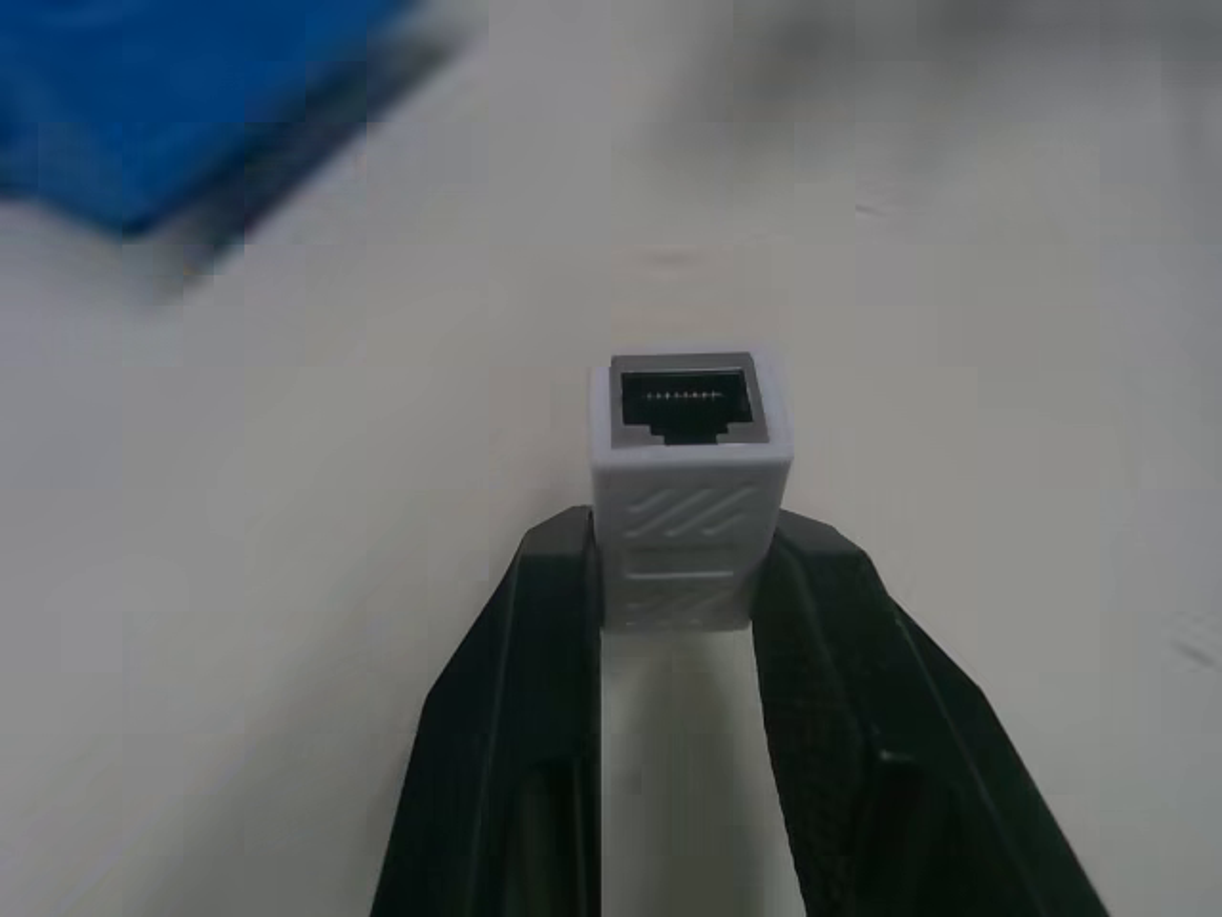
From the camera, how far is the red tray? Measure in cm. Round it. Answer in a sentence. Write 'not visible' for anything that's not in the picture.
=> not visible
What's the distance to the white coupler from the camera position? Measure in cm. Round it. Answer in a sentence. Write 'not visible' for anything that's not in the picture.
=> It's 8 cm away.
